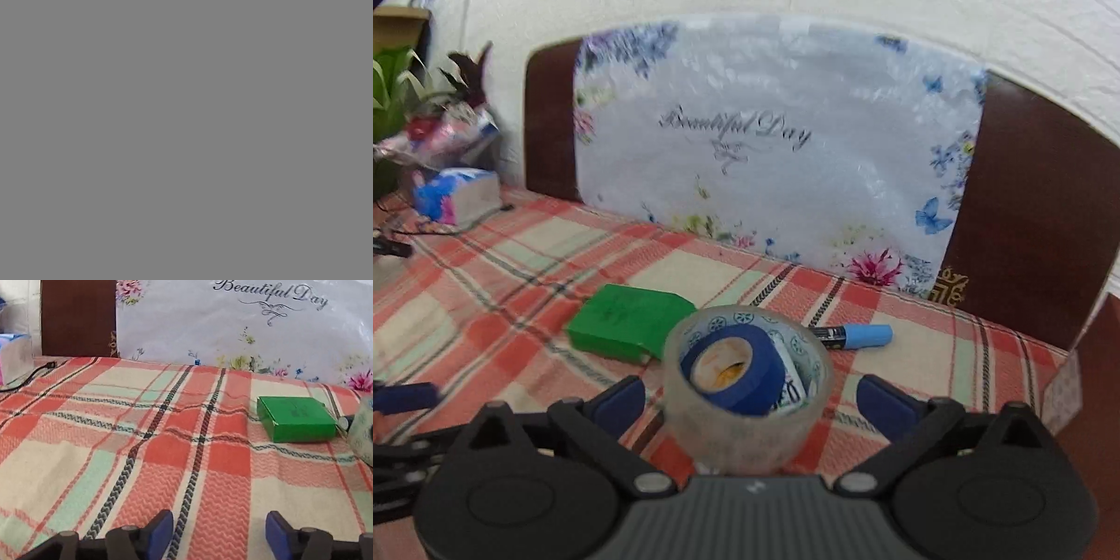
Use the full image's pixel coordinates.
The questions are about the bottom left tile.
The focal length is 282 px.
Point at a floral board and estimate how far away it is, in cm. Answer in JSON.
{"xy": [263, 304], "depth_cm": 36.7}
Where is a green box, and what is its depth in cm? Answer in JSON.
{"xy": [295, 424], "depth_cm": 23.0}
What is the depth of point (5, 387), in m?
0.28
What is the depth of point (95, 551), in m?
0.09
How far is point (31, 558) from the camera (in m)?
0.07
